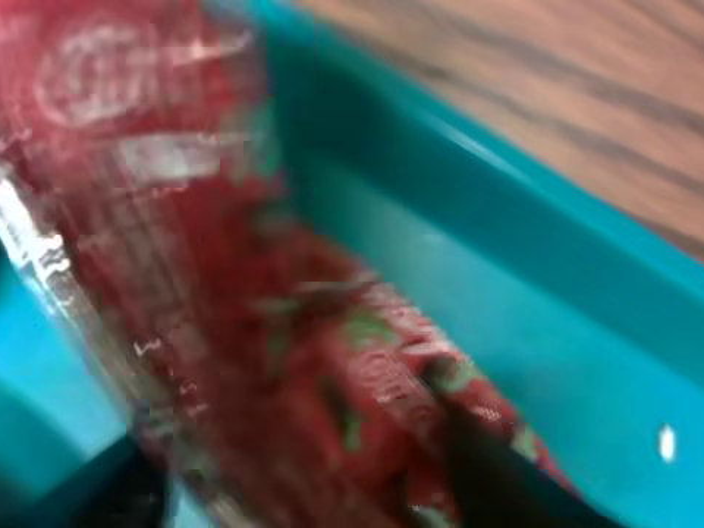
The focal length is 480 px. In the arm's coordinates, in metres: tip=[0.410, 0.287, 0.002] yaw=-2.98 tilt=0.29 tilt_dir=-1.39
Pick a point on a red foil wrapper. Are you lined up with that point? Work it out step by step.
Red foil wrapper: at (286, 323)
Spot straight below the gripper: (308, 436)
Error right in the image ≈ -0.003 m
Error up in the image ≈ 0.026 m
Image right, in the arm's axes = (cos(yaw), sin(yaw)) = (cos(-2.98), sin(-2.98)) = (-0.987, -0.161)
Image up, in the arm's axes = (-sin(yaw), cos(yaw)) = (0.161, -0.987)
Move = error right * image right + error up * image up = -0.003 * (-0.987, -0.161) + 0.026 * (0.161, -0.987) = (0.007, -0.025) m
Target = tip + move = (0.410, 0.287) + (0.007, -0.025) = (0.417, 0.262) m
Distance to move = sqrt(0.007^2 + (-0.025)^2) = 0.026 m
Lined up (within 0.02 m)? 0.026 >= 0.02, so no
